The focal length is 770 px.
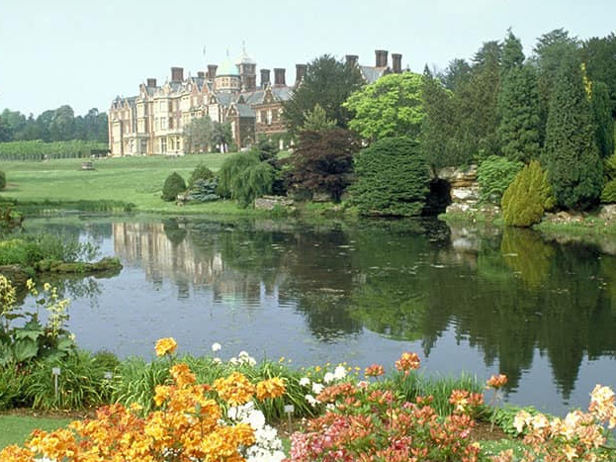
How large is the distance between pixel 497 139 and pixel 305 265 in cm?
1722

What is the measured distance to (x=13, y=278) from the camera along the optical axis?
1877 centimetres

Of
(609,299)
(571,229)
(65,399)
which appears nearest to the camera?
(65,399)

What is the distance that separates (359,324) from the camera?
13936 millimetres

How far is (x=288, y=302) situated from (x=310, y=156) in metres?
25.5

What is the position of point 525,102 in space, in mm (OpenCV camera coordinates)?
(9705, -5727, 34533)

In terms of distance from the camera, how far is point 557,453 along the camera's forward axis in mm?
3854

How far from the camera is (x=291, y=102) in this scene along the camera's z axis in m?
50.4

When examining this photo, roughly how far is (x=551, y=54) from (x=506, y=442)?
5118cm

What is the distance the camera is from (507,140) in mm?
34919

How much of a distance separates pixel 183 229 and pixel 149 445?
99.7 ft

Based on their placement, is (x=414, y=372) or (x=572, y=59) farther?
(x=572, y=59)

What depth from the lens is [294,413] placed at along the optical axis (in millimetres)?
7801

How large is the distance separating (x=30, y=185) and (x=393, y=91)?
2560 cm

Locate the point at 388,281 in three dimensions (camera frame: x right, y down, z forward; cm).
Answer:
(196, 124, 1887)

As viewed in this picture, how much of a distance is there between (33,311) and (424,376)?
8921 millimetres

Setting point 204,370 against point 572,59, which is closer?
point 204,370

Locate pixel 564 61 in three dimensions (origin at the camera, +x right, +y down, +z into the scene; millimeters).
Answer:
(10793, -7118, 32658)

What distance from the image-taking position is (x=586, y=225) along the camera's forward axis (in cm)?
3063

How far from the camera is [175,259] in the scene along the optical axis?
23647 millimetres

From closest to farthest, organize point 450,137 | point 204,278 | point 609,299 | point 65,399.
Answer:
point 65,399, point 609,299, point 204,278, point 450,137

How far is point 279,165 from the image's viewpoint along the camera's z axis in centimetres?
4403

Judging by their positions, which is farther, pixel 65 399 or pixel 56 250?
pixel 56 250
